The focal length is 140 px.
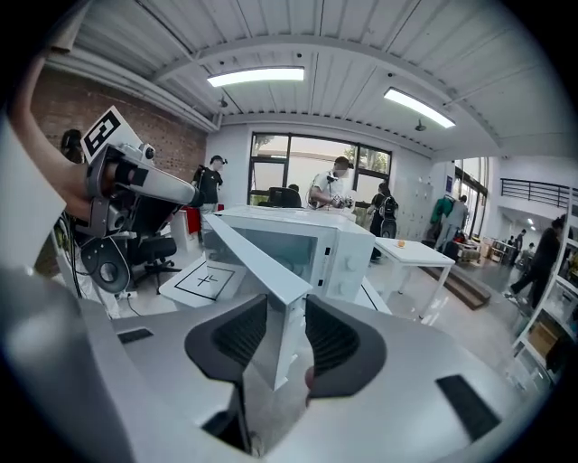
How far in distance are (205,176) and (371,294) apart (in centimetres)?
279.2

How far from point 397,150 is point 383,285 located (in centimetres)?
315.0

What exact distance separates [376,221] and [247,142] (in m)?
3.33

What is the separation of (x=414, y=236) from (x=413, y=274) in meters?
1.12

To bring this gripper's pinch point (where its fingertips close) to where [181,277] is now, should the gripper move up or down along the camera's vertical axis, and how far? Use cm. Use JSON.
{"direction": "down", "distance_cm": 13.1}

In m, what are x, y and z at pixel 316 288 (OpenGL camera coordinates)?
(0.082, -0.181, -0.402)

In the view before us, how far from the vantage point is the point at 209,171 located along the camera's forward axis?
2.19m

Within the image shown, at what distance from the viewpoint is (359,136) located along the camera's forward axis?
8.575 feet

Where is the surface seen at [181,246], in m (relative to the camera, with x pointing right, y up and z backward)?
(-1.988, -0.306, -2.122)

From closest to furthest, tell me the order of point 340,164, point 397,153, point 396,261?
point 396,261 → point 340,164 → point 397,153

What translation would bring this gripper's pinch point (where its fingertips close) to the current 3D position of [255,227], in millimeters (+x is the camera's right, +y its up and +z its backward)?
(-89, 59, -261)

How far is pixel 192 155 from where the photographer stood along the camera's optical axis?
2435mm

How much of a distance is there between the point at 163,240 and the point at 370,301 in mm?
2052

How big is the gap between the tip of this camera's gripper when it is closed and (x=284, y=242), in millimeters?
474

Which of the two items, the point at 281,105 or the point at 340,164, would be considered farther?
the point at 281,105

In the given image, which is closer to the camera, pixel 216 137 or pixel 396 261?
pixel 396 261

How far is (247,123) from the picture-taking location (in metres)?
2.65

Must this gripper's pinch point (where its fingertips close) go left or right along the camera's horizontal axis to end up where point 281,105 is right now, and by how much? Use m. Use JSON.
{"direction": "left", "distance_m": 0.168}

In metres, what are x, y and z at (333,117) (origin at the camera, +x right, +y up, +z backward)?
(0.938, 2.422, -2.374)

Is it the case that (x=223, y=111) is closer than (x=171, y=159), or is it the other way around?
(x=171, y=159)

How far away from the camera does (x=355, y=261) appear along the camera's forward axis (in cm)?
33.3

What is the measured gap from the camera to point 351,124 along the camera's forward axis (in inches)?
94.76

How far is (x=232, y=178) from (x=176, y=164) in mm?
1292

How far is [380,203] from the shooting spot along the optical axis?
2.32 metres

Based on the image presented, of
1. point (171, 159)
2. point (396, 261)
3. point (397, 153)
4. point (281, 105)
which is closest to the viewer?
point (396, 261)

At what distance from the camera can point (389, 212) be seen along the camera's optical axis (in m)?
2.19

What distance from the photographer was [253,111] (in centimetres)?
241.8
